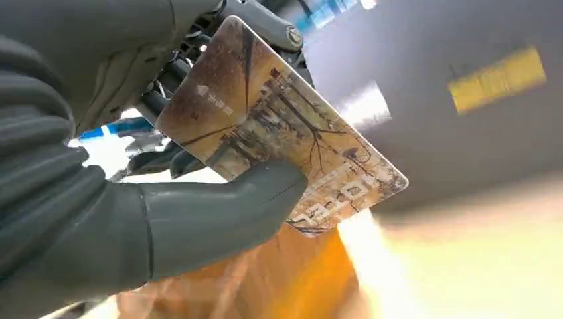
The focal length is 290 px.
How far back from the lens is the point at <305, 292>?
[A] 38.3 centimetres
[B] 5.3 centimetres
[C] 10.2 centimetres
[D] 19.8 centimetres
[D]

